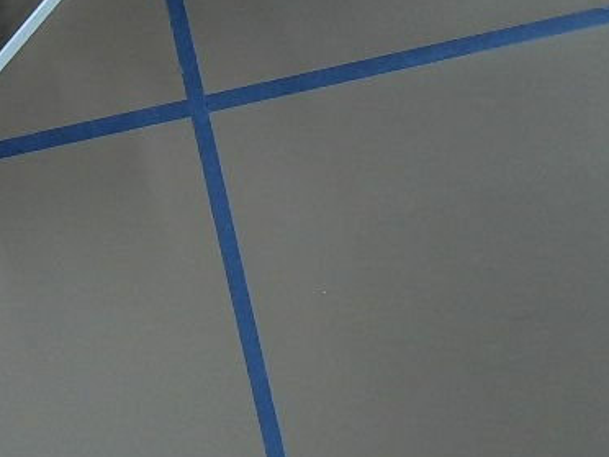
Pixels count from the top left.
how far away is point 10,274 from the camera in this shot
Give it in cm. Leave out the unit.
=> 40.5
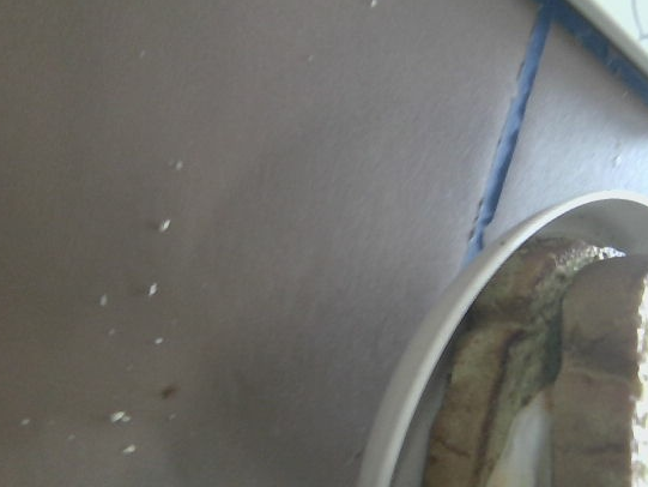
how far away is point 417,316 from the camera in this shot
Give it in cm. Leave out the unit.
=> 22.4
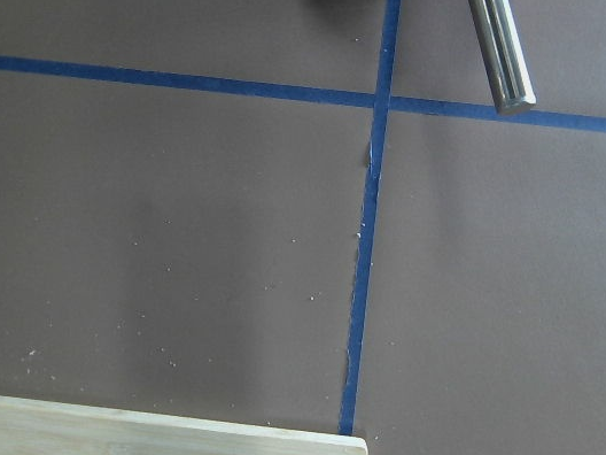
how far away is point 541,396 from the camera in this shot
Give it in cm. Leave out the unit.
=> 38.4
